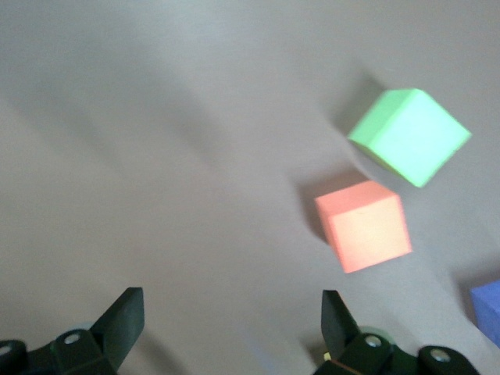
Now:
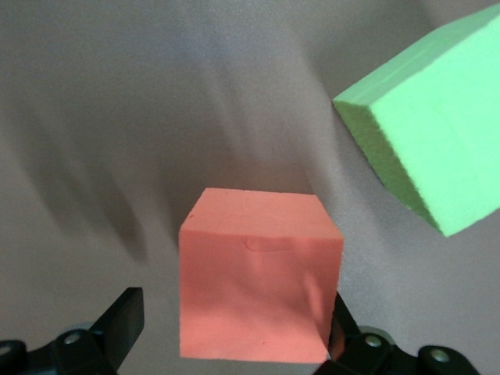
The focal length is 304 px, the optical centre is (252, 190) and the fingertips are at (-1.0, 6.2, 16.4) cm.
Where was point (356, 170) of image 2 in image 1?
[370, 167]
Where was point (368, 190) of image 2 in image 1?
[379, 174]
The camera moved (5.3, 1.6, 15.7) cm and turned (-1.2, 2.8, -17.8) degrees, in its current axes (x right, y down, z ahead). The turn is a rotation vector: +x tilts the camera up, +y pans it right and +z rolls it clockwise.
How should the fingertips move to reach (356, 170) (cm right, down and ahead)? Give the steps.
In image 1: (370, 167)
Lens distortion: small
Without the rotation = (370, 167) rotated by (1.2, -2.8, 17.8) degrees = (356, 195)
Disparity in y = 195 - 170 = 25 px
Pixels from centre = 195 - 190 = 5 px
Depth = (focal length * move down - pixels from centre * move ahead) / disparity = (304 * 1.6 - 5 * 15.7) / 25 = (486.4 - 78.5) / 25 = 407.9 / 25 = 16.3 cm
Right of the camera = (x - centre x) * depth / focal length = (356 - 252) * 16.3 / 304 = 5.6 cm
Down from the camera = (y - centre y) * depth / focal length = (170 - 190) * 16.3 / 304 = -1.1 cm
From the fingertips = (right, down, depth) - fingertips = (5.6, -1.1, 16.3) - (-1.0, 6.2, 16.4) = (6.6, -7.3, -0.1) cm
If I closed now, would that point be between the fingertips? no
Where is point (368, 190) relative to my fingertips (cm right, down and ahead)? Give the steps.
In image 1: (379, 174)
Lens distortion: small
Without the rotation = (379, 174) rotated by (1.2, -2.8, 17.8) degrees = (362, 205)
Disparity in y = 205 - 190 = 15 px
Pixels from centre = 205 - 190 = 15 px
Depth = (focal length * move down - pixels from centre * move ahead) / disparity = (304 * 1.6 - 15 * 15.7) / 15 = (486.4 - 235.5) / 15 = 250.9 / 15 = 16.7 cm
Right of the camera = (x - centre x) * depth / focal length = (368 - 252) * 16.7 / 304 = 6.4 cm
Down from the camera = (y - centre y) * depth / focal length = (190 - 190) * 16.7 / 304 = 0.0 cm
From the fingertips = (right, down, depth) - fingertips = (6.4, 0.0, 16.7) - (-1.0, 6.2, 16.4) = (7.4, -6.2, 0.3) cm
If I closed now, would that point be between the fingertips? no
